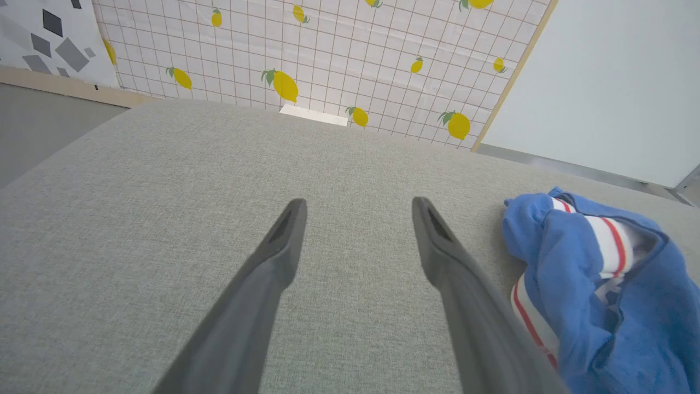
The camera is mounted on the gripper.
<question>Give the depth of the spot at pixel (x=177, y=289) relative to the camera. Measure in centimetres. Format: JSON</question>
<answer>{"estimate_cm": 17.2}</answer>
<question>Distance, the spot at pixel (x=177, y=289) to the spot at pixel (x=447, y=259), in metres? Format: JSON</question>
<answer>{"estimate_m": 0.178}</answer>
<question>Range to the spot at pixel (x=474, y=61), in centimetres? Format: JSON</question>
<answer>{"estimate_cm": 77.3}</answer>
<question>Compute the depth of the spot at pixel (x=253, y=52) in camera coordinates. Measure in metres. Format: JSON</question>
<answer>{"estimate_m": 0.793}</answer>
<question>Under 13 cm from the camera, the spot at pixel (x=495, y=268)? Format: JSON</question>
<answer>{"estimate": false}</answer>
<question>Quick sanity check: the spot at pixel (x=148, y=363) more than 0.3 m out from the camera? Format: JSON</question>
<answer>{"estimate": false}</answer>
